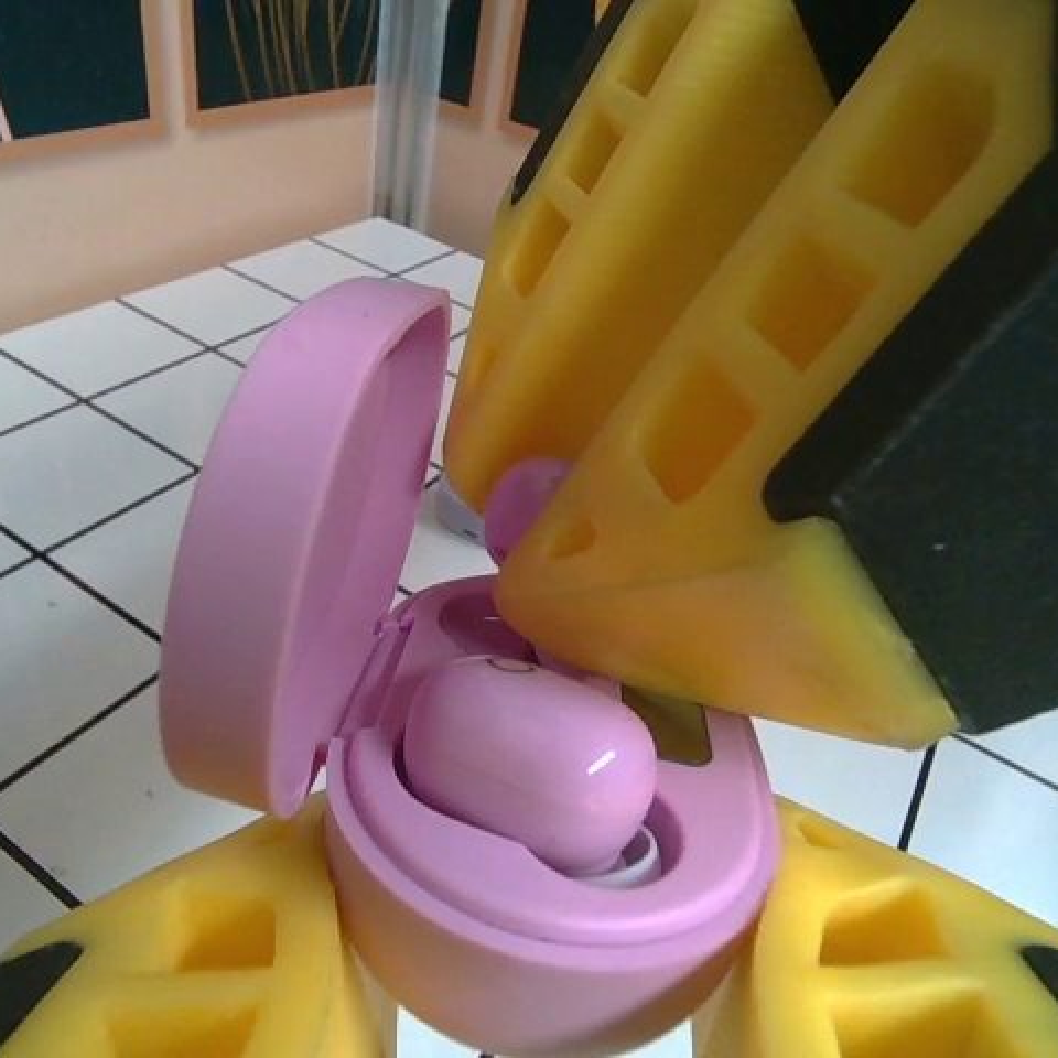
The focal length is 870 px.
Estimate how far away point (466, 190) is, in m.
0.84
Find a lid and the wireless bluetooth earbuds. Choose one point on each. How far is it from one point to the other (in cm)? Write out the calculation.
Lid: pixel (289, 554), depth ≈ 5.2 cm
Wireless bluetooth earbuds: pixel (521, 761), depth ≈ 6.6 cm
Difference across the image ≈ 2.1 cm
Depth difference = 6.6 - 5.2 = 1.4 cm
Total distance = √(difference across the image² + depth difference²) = √(2.1² + 1.4²) = 2.5 cm
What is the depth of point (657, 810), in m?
0.07
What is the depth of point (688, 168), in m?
0.09
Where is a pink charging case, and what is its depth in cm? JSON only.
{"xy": [543, 893], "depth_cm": 6.1}
